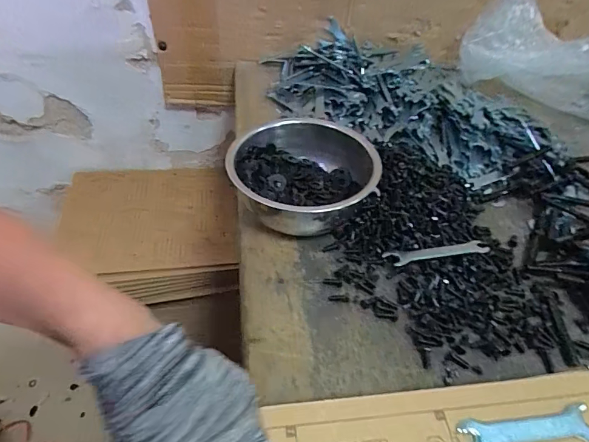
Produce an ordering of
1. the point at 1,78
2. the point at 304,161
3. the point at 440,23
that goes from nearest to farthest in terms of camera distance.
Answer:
1. the point at 304,161
2. the point at 1,78
3. the point at 440,23

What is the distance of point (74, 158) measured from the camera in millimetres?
873

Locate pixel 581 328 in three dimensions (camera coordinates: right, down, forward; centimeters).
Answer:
(29.6, 11.1, 39.7)

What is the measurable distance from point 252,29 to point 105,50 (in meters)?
0.28

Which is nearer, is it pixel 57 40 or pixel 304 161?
pixel 304 161

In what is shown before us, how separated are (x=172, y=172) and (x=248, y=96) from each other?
33.3 cm

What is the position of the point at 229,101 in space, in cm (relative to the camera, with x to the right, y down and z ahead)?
(-14.0, -25.8, 82.8)

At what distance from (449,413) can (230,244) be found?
580 millimetres

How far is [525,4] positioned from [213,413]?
91.4 centimetres

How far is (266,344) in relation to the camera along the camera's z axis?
1.165 feet

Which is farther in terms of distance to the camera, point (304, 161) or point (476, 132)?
point (476, 132)

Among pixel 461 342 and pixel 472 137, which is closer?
pixel 461 342

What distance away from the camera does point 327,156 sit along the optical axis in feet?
1.73

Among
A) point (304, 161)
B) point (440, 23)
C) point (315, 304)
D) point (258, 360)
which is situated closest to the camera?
point (258, 360)

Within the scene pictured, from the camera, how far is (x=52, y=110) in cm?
79.8

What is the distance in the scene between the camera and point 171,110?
83.1 cm

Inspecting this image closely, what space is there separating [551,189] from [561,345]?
25.9 centimetres

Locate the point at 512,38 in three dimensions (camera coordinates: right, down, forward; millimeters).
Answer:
(433, -363, 767)

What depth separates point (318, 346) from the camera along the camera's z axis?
0.36 m

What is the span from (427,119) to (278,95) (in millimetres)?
262

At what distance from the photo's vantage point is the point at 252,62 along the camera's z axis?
2.526 feet

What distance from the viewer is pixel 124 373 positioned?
0.683 feet

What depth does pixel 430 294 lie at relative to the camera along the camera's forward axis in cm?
40.1
